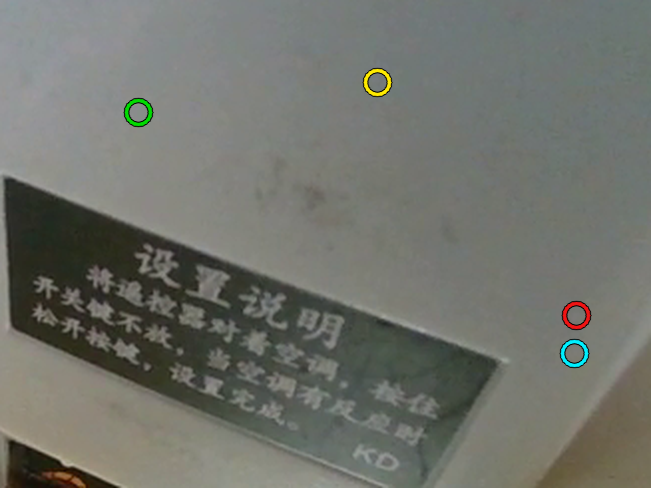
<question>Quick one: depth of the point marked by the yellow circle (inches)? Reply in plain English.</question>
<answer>The picture puts the point marked by the yellow circle at a depth of 1.8 inches.</answer>
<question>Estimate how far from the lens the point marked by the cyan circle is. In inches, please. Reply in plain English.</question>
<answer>The depth of the point marked by the cyan circle is 2.1 inches.</answer>
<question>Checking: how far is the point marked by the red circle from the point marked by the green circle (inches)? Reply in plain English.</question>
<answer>The Euclidean distance from the point marked by the red circle to the point marked by the green circle measures 1.2 inches.</answer>
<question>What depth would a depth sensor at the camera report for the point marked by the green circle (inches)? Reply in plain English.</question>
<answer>From the viewpoint of this photo, the point marked by the green circle is 2.0 inches away.</answer>
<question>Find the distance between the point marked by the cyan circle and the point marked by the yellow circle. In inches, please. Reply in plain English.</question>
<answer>The point marked by the cyan circle and the point marked by the yellow circle are 0.9 inches apart.</answer>
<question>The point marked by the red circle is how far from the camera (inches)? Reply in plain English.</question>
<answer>The camera is separated from the point marked by the red circle by 2.0 inches.</answer>
